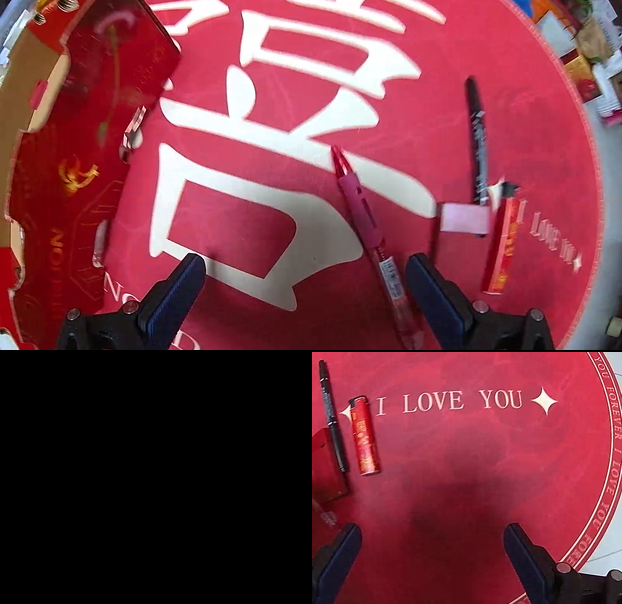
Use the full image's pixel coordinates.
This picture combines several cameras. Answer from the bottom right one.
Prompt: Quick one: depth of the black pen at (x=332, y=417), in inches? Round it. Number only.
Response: 7

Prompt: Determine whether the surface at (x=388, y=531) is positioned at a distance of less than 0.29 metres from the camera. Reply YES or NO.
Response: YES

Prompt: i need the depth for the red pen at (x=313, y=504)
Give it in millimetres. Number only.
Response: 175

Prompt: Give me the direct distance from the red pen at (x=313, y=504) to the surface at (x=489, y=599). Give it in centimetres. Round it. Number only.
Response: 21

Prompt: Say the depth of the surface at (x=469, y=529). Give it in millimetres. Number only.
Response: 186

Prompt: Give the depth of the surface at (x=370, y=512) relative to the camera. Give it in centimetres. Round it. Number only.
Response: 18

